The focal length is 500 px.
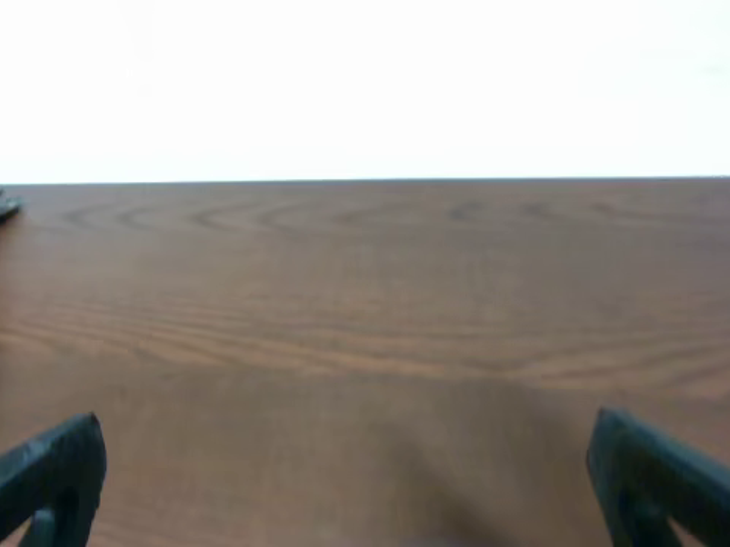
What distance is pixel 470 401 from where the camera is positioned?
0.38 m

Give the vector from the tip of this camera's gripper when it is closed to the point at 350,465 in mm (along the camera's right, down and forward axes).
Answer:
(-6, 101, 252)

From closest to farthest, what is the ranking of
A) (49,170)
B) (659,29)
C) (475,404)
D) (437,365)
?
(475,404) < (437,365) < (659,29) < (49,170)

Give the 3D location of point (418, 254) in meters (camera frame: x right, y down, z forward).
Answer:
(0.058, -0.020, 0.536)

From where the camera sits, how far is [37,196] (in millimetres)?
729

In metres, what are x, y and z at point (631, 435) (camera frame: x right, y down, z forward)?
(0.045, 0.027, 0.085)

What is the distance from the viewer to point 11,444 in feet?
1.24

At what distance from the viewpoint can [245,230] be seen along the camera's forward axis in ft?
1.98

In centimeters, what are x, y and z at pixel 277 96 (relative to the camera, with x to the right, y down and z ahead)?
(-11.2, -22.6, 62.4)

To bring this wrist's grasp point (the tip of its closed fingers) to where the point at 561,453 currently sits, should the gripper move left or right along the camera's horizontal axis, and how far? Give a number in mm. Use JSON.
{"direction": "right", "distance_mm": 140}

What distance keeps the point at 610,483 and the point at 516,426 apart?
0.949 ft

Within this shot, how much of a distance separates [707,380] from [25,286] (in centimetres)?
67.4

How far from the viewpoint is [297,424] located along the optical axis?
1.237 ft

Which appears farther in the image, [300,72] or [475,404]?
[300,72]

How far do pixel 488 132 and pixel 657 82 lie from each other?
18.5 centimetres

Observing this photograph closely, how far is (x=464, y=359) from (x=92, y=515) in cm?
35.4

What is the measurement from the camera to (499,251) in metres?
0.53

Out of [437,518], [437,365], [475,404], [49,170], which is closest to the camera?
[437,518]

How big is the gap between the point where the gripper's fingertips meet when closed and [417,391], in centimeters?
30.9

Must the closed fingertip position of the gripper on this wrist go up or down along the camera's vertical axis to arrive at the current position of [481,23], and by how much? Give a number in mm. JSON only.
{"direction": "up", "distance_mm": 308}

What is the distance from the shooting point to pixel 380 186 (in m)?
0.66

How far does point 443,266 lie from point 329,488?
0.852 ft

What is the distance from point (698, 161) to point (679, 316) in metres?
0.27

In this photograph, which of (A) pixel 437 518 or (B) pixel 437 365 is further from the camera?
(B) pixel 437 365

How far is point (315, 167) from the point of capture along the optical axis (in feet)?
2.22

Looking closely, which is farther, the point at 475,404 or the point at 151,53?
the point at 151,53

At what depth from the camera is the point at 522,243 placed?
536mm
